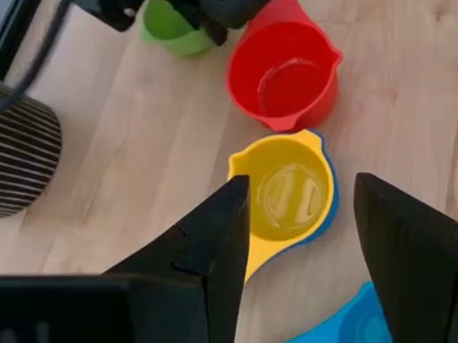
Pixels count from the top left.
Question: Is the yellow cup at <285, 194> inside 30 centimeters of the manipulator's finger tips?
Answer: yes

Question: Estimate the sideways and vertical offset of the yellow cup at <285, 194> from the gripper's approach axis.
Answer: right: 0.1 centimeters / down: 10.0 centimeters

